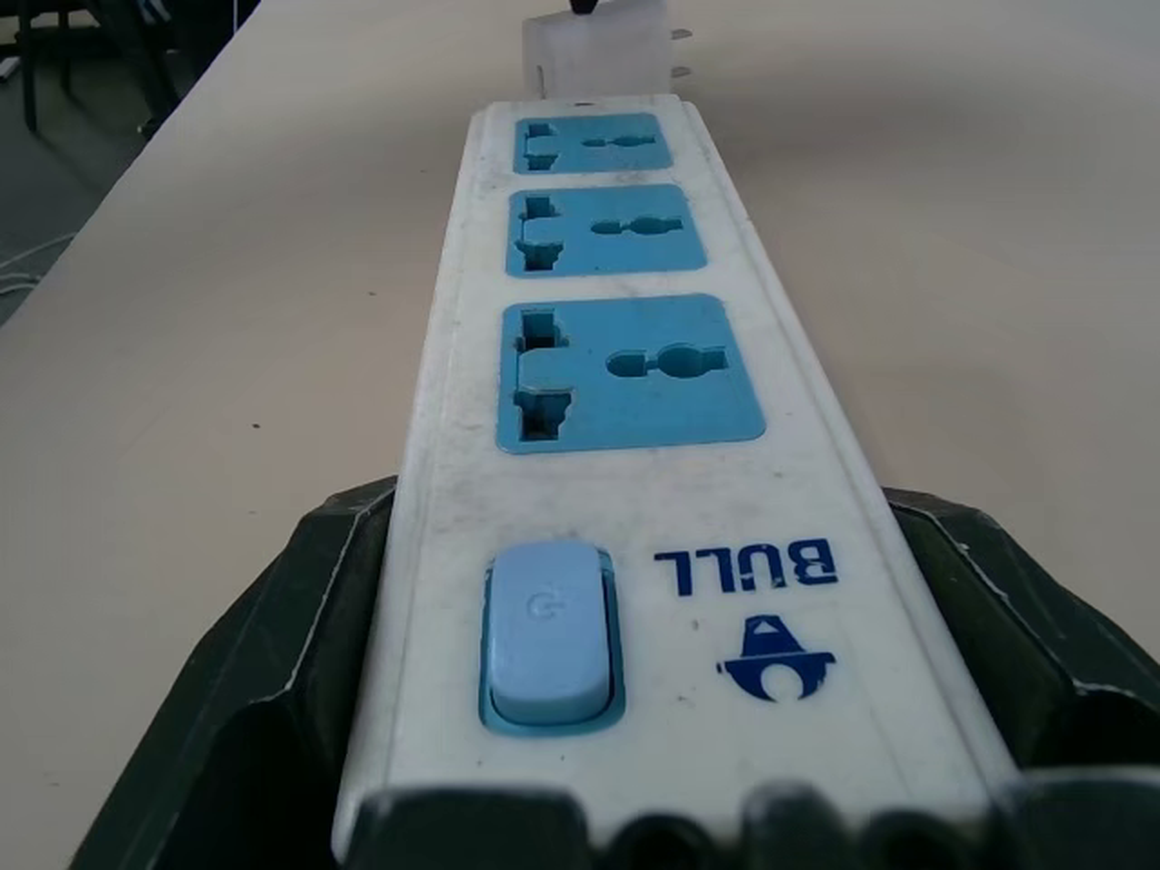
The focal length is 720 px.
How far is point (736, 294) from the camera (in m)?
0.104
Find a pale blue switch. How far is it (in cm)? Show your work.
Location: (544, 629)
Edge pixels: (549, 542), (549, 725)
Apparent span = 725 - 542 = 183 px
Actual span ≈ 1.7 cm
Distance from the camera = focal length * actual span / apparent span = 720 * 1.7 / 183 = 6.7 cm
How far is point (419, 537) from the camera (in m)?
0.074
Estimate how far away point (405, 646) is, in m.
0.066
